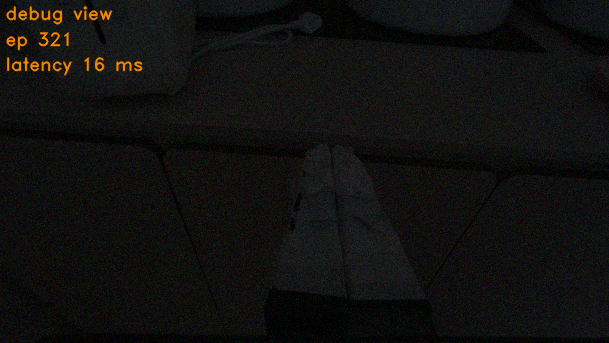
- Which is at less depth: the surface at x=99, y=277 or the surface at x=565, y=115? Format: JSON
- {"value": "surface at x=565, y=115"}
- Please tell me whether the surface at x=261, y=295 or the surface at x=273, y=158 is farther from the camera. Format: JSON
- {"value": "surface at x=261, y=295"}
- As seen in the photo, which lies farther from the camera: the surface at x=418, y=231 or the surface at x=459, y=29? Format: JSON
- {"value": "surface at x=459, y=29"}
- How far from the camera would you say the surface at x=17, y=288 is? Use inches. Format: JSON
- {"value_in": 26.8}
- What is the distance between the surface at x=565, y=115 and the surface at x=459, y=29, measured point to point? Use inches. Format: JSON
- {"value_in": 9.2}
